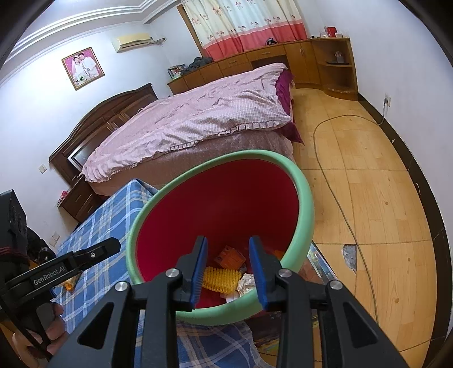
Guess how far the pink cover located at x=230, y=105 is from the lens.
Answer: approximately 66cm
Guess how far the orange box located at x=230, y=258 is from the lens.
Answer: approximately 37cm
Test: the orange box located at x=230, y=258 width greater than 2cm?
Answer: yes
